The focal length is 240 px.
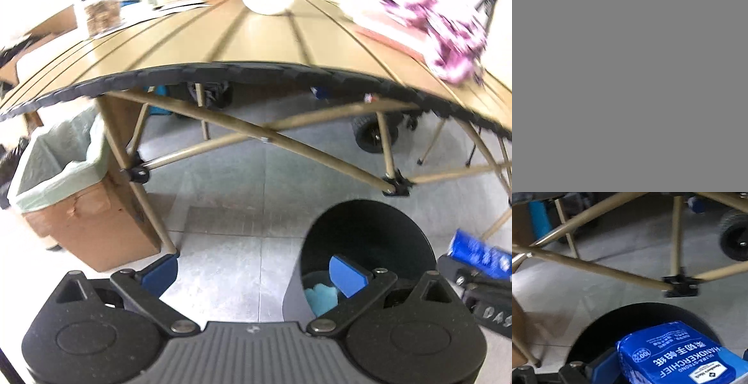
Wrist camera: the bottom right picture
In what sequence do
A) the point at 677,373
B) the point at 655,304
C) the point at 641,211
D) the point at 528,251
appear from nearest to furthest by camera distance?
the point at 677,373 < the point at 528,251 < the point at 655,304 < the point at 641,211

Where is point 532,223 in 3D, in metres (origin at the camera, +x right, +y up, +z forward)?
(-0.482, 0.305, 1.066)

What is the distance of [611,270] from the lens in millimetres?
316

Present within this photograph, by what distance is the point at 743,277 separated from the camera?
719 mm

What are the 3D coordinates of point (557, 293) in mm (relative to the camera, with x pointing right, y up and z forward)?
(-259, -20, 832)

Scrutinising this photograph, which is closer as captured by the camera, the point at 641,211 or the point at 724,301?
the point at 724,301

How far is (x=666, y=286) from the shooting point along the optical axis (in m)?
0.314

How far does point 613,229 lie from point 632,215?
132 mm

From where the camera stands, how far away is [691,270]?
784 millimetres

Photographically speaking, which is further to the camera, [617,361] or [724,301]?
[724,301]

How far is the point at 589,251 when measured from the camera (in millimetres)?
979

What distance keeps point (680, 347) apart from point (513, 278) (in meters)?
1.007

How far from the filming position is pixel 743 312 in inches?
24.61

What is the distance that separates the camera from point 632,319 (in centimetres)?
37.0

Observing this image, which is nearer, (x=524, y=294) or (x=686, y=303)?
(x=686, y=303)

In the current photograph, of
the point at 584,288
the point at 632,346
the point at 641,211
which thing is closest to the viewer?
the point at 632,346

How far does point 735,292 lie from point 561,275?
0.628m

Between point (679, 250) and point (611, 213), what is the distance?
92.9 centimetres

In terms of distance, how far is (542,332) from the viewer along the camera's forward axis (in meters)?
0.725

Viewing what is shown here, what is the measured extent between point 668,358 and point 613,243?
904 mm

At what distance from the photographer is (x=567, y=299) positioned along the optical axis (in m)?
0.802

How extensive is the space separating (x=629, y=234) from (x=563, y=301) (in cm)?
41.2

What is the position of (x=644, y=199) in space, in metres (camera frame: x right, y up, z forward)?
(0.065, 0.473, 1.237)
